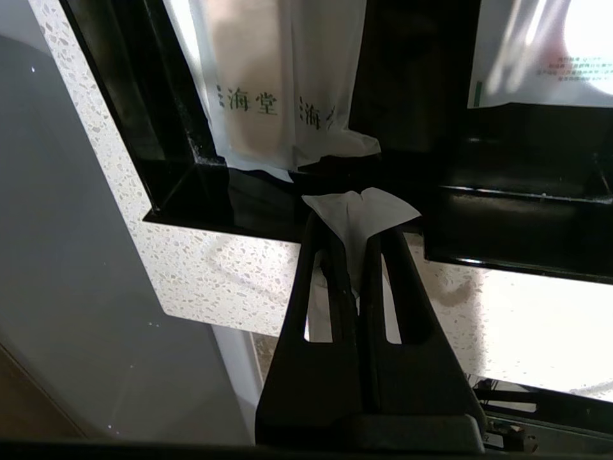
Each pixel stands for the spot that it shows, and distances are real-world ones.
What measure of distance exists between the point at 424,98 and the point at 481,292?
12.7 cm

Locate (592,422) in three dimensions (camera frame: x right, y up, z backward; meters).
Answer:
(0.230, -0.155, -0.326)

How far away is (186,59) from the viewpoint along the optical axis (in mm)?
167

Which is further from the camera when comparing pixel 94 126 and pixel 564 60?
pixel 94 126

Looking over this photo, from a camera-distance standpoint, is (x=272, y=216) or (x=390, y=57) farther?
(x=272, y=216)

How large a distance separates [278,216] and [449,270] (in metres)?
0.108

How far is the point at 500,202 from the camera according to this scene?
18.1 centimetres

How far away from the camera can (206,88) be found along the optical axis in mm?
169

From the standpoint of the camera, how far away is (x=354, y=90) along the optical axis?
163mm

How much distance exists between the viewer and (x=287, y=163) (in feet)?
0.592

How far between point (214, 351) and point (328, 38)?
29.73 inches

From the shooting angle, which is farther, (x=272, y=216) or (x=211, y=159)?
(x=211, y=159)

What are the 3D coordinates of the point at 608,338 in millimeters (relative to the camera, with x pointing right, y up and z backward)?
(172, -62, -231)

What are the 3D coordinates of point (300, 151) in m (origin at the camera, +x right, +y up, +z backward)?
(-0.002, 0.033, -0.174)

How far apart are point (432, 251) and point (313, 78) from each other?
0.080m

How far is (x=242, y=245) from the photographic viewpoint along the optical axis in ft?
0.871

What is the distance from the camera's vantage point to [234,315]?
31.8cm

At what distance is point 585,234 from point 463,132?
0.063 metres

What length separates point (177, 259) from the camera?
0.292 metres

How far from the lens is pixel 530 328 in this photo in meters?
0.242

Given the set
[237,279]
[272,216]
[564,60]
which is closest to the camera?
[564,60]

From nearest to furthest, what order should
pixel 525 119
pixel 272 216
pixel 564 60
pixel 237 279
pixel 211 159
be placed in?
pixel 564 60
pixel 525 119
pixel 272 216
pixel 211 159
pixel 237 279
